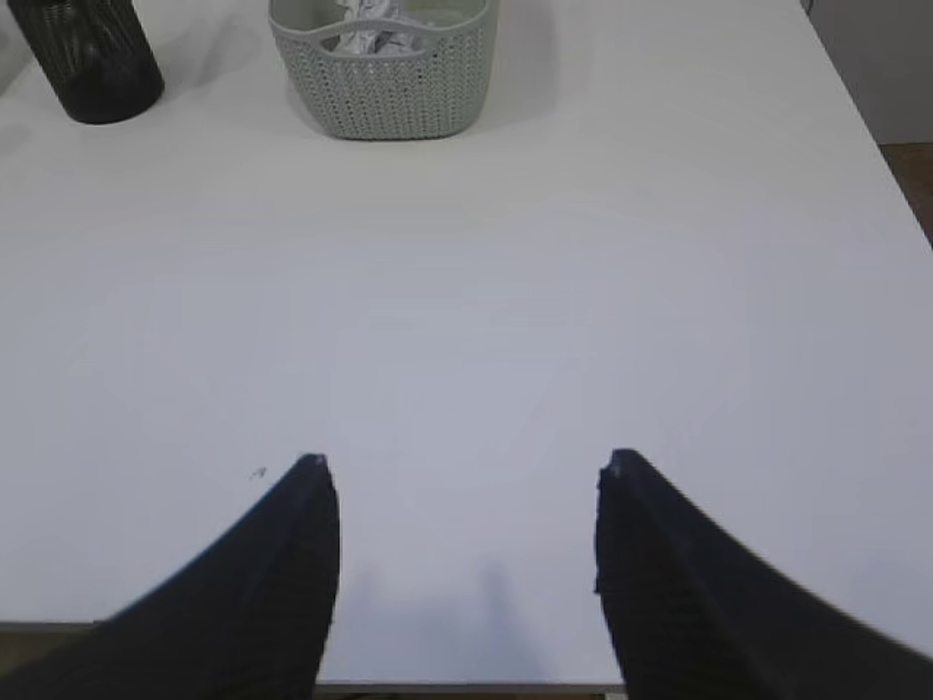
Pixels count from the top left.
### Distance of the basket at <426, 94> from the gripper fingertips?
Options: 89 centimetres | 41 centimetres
41 centimetres

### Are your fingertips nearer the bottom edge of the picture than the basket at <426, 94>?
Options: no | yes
yes

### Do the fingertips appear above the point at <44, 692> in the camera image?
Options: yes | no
yes

